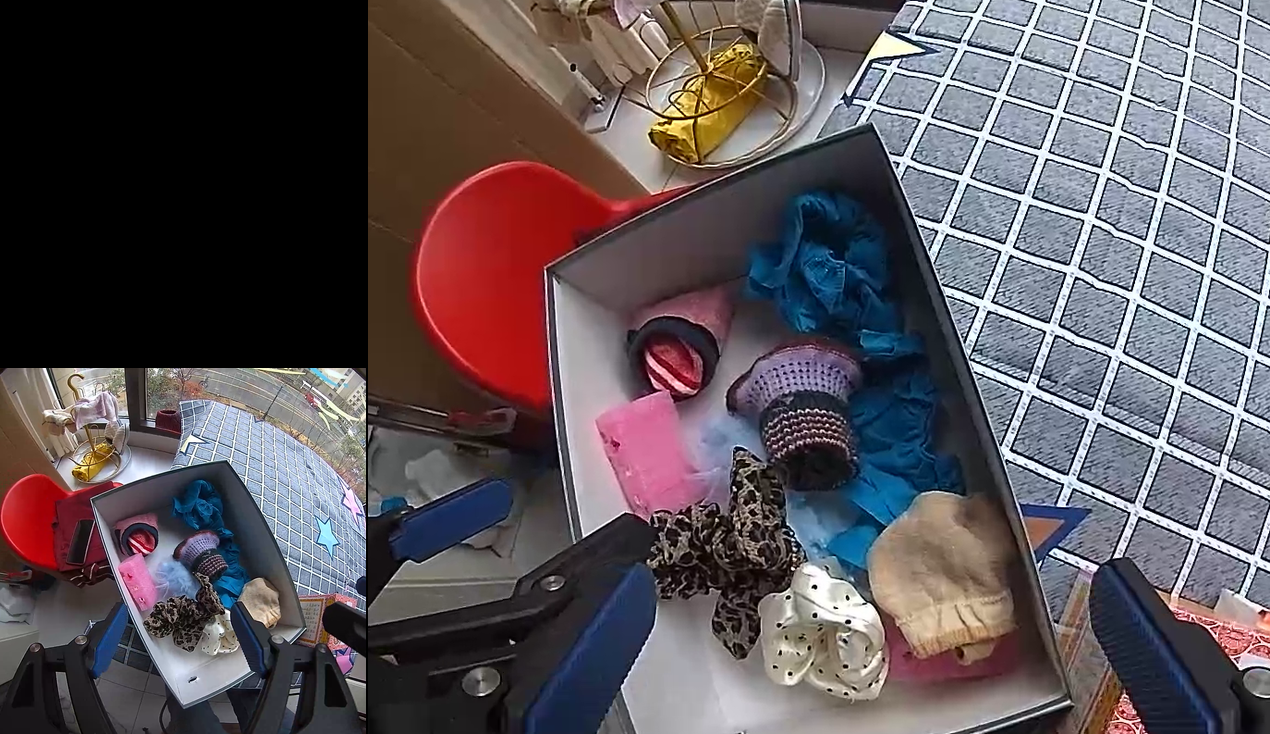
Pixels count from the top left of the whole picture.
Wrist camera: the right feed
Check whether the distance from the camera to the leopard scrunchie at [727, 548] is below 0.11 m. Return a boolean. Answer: False
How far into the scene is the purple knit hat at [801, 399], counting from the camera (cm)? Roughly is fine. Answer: 27 cm.
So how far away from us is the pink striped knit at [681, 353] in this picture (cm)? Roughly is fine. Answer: 33 cm.
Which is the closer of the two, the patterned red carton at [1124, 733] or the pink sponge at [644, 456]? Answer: The patterned red carton.
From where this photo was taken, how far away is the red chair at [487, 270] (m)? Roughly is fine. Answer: 0.61 m.
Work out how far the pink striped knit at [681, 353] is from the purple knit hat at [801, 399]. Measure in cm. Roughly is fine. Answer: 10 cm.
